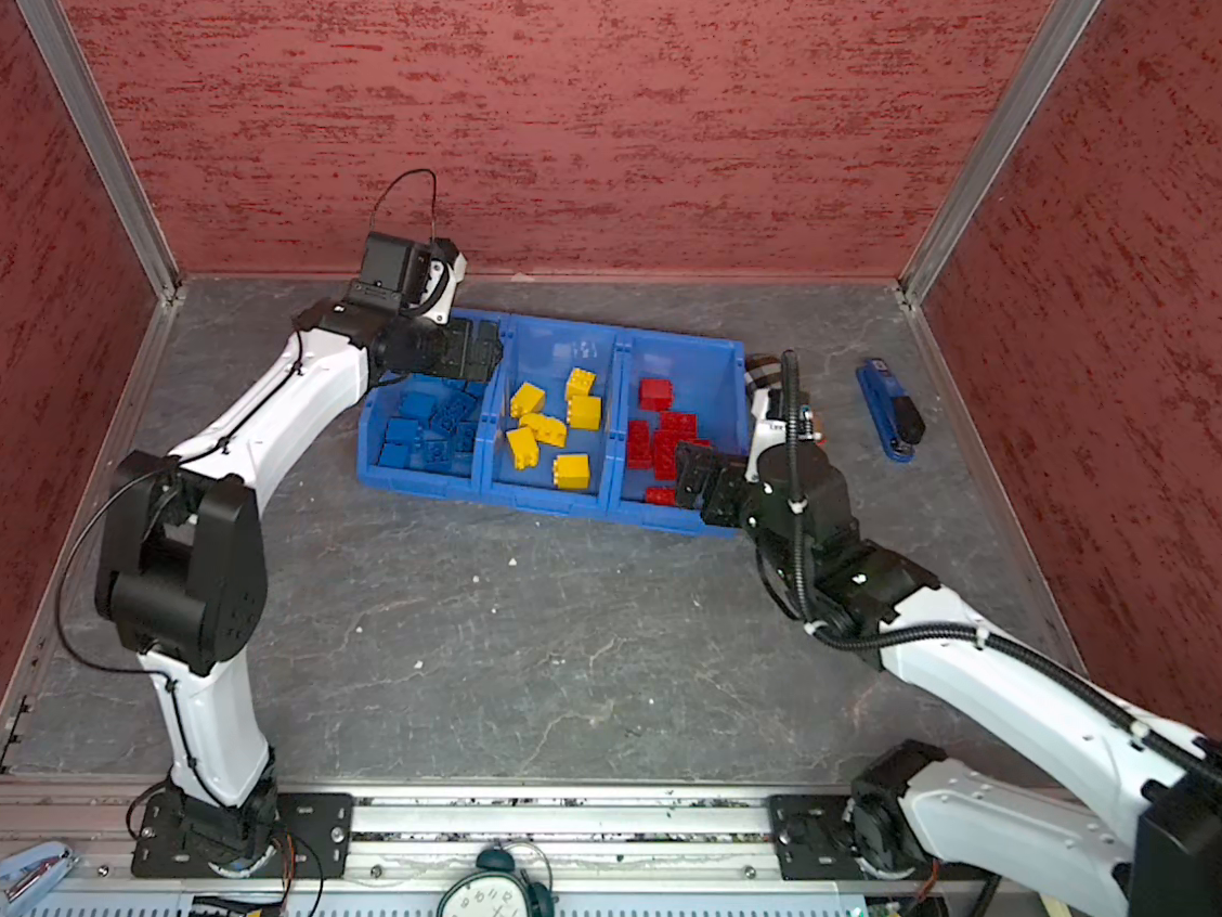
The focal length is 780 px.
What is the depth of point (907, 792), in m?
0.639
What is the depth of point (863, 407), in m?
1.090
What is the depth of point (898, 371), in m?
1.125
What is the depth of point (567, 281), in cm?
126.0
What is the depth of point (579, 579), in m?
0.932
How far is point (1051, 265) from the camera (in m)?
0.970
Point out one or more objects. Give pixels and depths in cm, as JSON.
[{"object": "yellow lego brick near bins", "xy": [580, 396], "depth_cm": 106.7}, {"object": "yellow lego brick centre pile", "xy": [583, 411], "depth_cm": 104.9}, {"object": "yellow lego brick", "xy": [571, 470], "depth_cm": 98.9}, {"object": "yellow lego brick", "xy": [546, 429], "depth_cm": 104.0}, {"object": "aluminium front rail", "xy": [2, 870], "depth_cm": 72.4}, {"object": "blue stapler on rail", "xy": [23, 875], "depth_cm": 72.7}]
